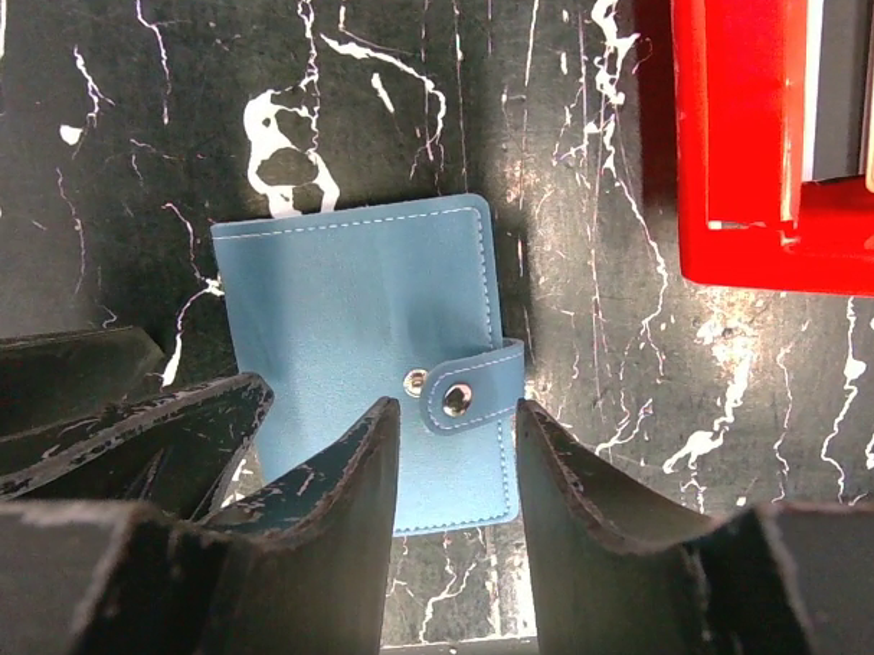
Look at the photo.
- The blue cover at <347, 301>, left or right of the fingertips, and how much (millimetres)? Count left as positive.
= 32
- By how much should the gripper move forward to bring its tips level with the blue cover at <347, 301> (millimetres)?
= 31
